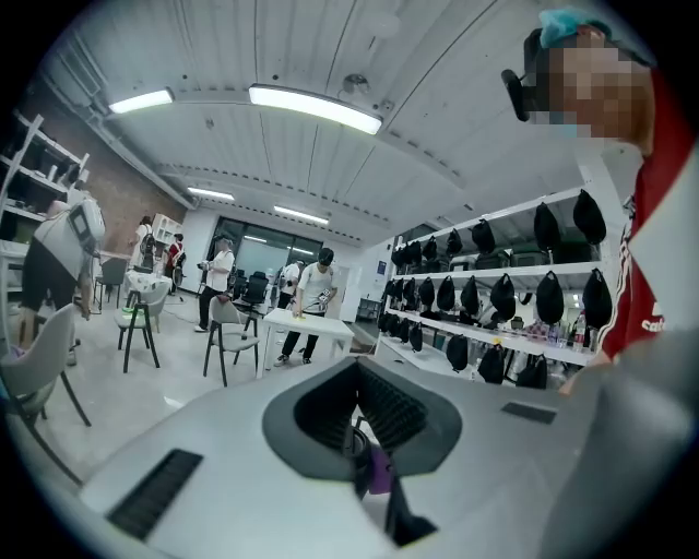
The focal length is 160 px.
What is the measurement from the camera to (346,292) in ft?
15.90

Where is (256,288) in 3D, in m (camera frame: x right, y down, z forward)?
(-2.526, 0.305, 3.940)

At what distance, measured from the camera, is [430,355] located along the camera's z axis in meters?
1.51

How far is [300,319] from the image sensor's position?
1605mm

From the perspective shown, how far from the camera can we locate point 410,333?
1448mm

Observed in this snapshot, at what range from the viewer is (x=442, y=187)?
2094 millimetres

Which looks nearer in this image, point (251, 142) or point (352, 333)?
point (352, 333)

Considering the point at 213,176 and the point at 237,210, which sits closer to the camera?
the point at 213,176

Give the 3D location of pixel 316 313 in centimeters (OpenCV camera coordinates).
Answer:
(-47.8, 48.1, 209.2)

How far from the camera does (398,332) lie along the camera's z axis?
1630 millimetres

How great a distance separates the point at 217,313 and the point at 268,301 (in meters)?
3.15

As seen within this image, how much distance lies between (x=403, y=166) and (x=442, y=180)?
564 millimetres

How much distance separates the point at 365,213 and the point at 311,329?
2873mm

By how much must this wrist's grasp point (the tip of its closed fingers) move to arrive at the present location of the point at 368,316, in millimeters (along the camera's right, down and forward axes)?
(485, 1170, 4957)

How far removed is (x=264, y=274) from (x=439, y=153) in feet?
14.67

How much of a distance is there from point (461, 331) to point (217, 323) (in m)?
1.91

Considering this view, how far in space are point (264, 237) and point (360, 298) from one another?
137.22 inches

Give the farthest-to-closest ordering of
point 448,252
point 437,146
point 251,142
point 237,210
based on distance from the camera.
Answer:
point 237,210
point 251,142
point 437,146
point 448,252

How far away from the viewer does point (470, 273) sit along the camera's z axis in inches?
41.79

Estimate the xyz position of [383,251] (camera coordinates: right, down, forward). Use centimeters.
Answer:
(99.0, -81.7, 517.2)

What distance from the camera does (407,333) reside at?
1544 mm

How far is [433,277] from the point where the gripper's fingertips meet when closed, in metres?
1.49

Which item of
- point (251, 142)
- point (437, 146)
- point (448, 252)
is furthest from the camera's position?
point (251, 142)

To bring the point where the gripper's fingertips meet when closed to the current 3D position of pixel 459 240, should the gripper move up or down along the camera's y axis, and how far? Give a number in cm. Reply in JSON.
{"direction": "up", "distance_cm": 35.2}

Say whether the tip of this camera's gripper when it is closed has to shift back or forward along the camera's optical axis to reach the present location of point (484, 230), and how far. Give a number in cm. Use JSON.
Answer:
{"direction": "forward", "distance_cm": 84.0}

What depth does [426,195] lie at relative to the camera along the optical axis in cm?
242.2
